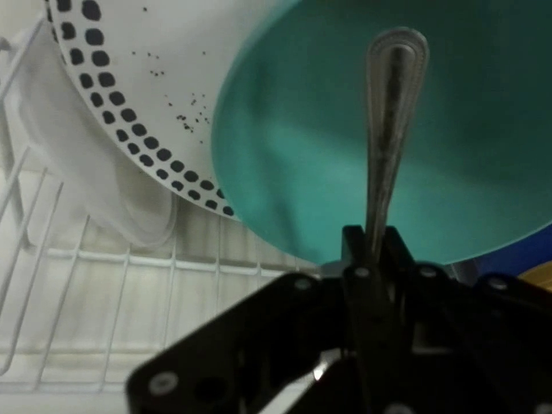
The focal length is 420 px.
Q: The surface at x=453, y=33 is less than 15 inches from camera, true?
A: Yes
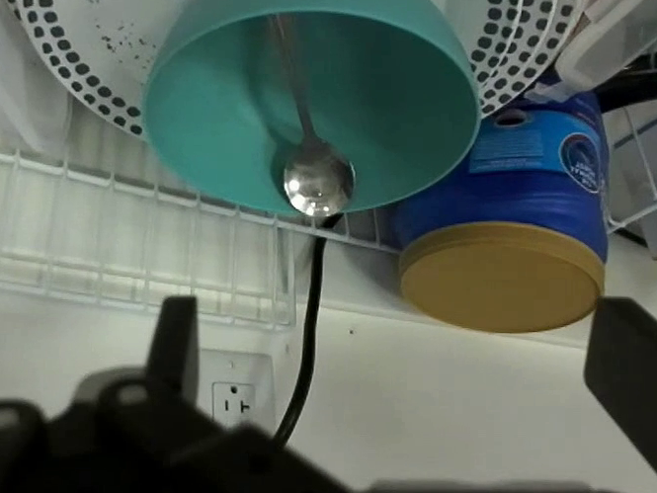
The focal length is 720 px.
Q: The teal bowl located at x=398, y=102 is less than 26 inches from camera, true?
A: Yes
